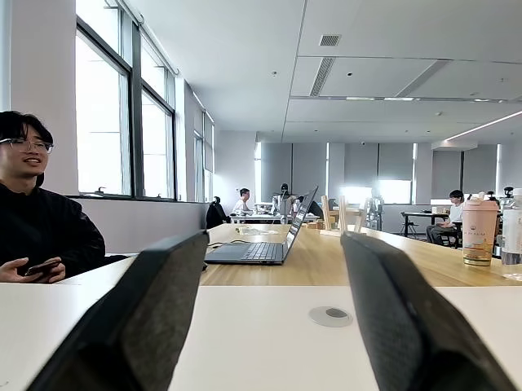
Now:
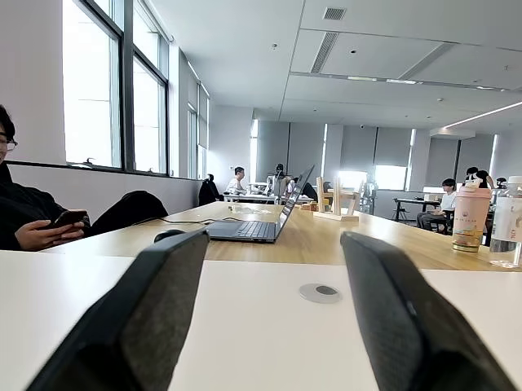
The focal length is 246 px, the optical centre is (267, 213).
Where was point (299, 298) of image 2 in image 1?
[310, 322]
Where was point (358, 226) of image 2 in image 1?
hidden
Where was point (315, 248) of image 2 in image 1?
[323, 269]
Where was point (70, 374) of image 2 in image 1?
on the gripper
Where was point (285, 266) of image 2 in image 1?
[294, 289]
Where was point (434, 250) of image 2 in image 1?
[445, 265]
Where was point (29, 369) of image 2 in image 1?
out of view
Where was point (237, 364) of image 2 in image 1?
out of view
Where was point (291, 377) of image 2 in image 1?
out of view
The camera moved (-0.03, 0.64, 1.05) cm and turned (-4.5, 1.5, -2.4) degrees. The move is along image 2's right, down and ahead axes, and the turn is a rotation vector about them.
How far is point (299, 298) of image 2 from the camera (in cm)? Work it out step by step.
Match in image 1: (310, 322)
Lens distortion: small
Without the rotation = (310, 322) rotated by (4.5, -1.5, 2.4) degrees = (298, 301)
Shift in y = 301 - 298 = 3 px, too small to triangulate
Depth by eye: about 29.3 cm
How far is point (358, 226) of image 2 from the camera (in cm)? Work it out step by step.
Match in image 1: hidden, so can't triangulate
Depth by eye: about 87.5 cm
